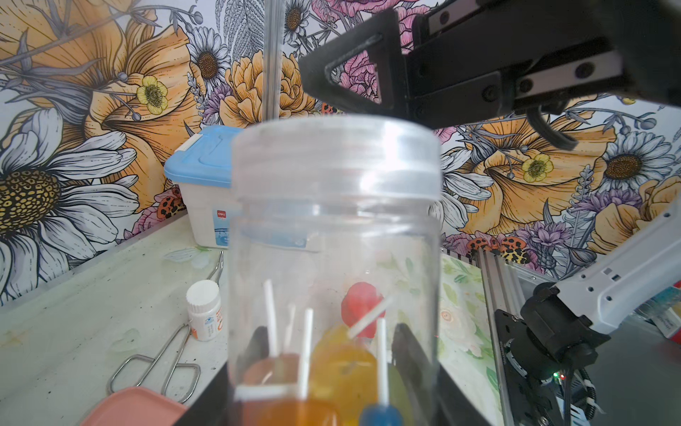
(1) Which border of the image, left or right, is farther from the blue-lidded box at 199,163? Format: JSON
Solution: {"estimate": "right"}
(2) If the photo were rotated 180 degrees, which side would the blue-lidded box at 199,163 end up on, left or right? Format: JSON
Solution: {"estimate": "right"}
